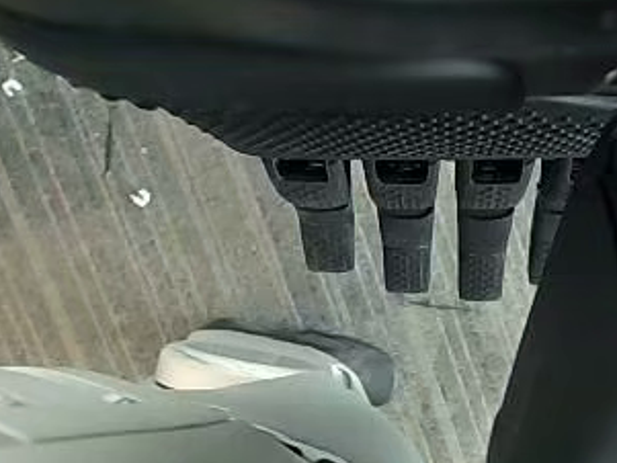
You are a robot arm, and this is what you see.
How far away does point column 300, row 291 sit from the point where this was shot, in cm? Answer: Roughly 59.3cm
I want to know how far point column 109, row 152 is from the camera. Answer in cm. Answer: Roughly 61.3cm
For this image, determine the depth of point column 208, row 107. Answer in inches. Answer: Roughly 2.8in
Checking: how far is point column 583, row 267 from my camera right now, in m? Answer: Roughly 0.062m
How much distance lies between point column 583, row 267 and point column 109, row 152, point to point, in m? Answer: Roughly 0.590m
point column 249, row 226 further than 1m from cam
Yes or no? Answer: No
